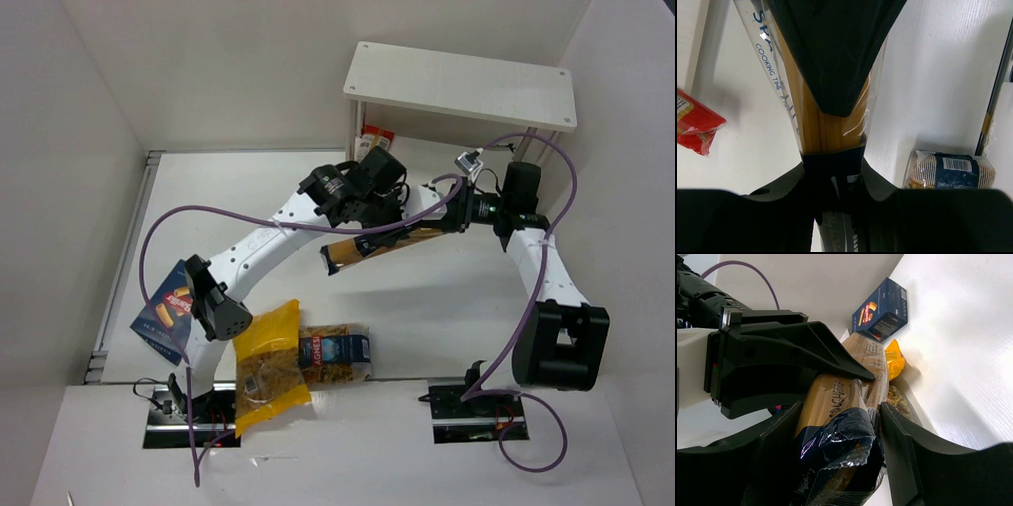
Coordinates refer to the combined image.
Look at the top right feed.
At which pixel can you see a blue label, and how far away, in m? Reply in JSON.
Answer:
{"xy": [950, 170], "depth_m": 0.317}

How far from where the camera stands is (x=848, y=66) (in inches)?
2.77

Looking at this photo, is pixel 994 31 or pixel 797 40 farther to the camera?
pixel 994 31

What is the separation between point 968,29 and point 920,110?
150 mm

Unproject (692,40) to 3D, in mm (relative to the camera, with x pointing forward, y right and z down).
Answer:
(320, -240, -137)

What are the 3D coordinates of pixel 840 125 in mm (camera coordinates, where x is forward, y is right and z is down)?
(83, -2, -1)

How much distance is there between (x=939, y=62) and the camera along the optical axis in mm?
344

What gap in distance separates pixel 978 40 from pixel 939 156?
0.20 metres

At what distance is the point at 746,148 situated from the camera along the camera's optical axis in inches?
16.43

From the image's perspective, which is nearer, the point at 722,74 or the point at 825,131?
the point at 825,131

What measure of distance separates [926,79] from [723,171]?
17.35 inches

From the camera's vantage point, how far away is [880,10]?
2.47 inches

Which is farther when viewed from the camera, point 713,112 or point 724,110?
point 724,110

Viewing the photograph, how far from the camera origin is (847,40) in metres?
0.07

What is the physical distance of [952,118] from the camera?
359 millimetres

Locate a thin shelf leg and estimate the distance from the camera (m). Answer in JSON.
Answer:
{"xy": [997, 79], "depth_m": 0.338}

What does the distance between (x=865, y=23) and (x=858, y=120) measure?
0.117 ft

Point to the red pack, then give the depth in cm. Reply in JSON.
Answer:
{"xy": [693, 118], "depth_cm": 30.7}

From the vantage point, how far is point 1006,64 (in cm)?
33.3

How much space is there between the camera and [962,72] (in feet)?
1.12
